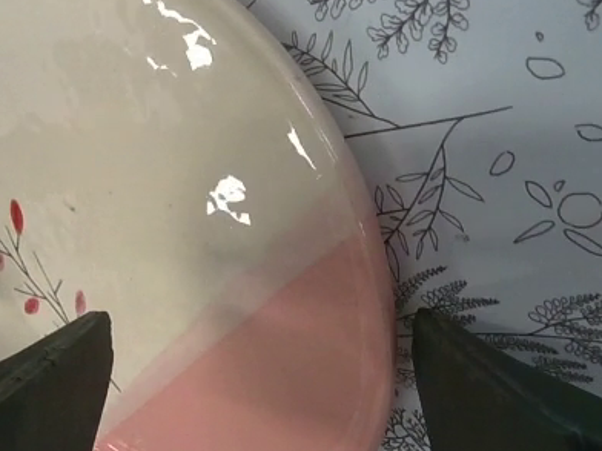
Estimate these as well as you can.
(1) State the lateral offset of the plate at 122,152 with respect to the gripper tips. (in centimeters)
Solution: 4.1 to the left
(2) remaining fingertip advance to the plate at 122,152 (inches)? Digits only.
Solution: 2.0
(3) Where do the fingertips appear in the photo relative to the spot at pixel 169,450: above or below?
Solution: above
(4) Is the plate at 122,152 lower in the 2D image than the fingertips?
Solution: no
